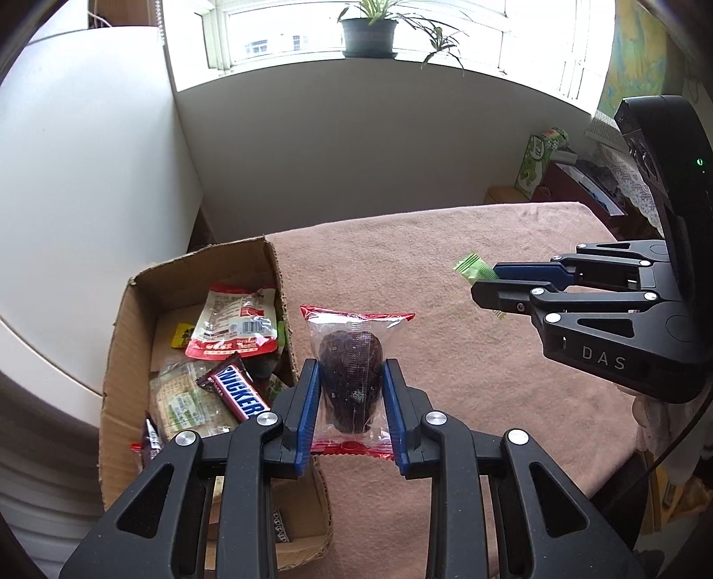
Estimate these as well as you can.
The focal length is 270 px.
point x=401, y=240 depth (cm):
33
point x=319, y=293 to point x=242, y=301 straight line (cm):
8
point x=401, y=240 to point x=322, y=532 dist (cm):
31
